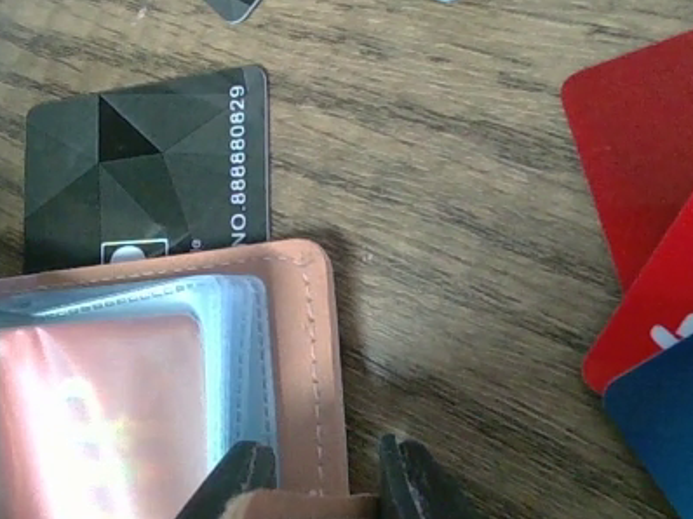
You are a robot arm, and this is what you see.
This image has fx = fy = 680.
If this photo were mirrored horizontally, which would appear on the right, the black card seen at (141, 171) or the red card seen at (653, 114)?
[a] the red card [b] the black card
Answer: b
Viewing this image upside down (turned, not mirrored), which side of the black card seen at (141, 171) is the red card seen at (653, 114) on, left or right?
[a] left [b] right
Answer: a
